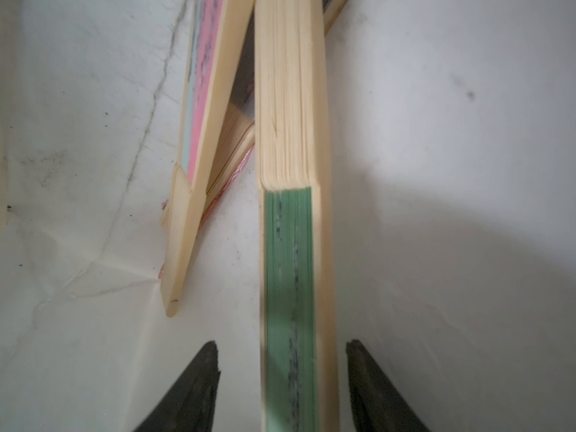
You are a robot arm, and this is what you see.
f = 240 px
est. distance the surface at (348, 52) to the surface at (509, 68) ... 0.05 m.
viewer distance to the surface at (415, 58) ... 0.08 m.
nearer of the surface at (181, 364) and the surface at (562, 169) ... The surface at (562, 169).
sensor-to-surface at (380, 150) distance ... 0.09 m.
